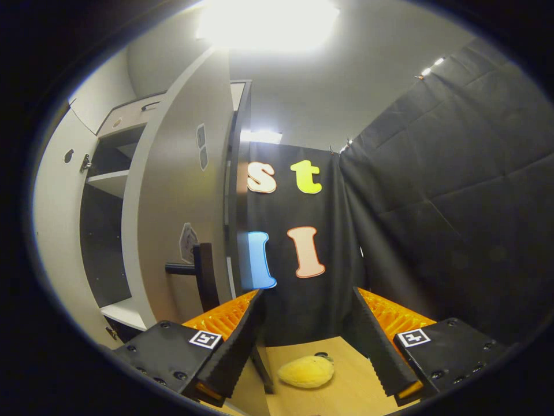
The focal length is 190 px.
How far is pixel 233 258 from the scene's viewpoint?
12.08 inches

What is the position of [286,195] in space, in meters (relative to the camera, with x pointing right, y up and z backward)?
(0.052, 0.083, -1.061)

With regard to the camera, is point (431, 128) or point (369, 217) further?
point (369, 217)

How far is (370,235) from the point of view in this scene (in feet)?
2.756

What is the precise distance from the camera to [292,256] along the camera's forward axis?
918mm

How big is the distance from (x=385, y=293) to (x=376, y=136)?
909 mm

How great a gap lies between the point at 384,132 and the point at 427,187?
409 millimetres

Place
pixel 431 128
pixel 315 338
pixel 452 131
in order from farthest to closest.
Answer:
1. pixel 315 338
2. pixel 431 128
3. pixel 452 131

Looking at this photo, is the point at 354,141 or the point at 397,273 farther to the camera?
the point at 354,141

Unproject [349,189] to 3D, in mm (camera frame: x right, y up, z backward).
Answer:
(441, 132, -1069)

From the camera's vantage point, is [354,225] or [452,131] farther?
[354,225]

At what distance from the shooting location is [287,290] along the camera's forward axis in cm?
84.9

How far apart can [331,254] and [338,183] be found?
51.1 centimetres

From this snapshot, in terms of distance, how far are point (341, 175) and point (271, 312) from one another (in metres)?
1.041

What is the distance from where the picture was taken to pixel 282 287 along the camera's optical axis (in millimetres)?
851

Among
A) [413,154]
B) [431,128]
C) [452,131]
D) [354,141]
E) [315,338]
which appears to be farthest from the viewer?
[354,141]

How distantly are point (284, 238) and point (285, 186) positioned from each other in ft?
1.137

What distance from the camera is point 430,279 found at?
1.525 ft

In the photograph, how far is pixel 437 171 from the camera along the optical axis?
45.0 cm

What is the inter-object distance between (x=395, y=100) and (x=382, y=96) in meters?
1.458

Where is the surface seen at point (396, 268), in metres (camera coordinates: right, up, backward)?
(0.516, -0.305, -0.653)

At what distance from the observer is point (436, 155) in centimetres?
44.6

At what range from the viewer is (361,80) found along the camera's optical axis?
1.407m
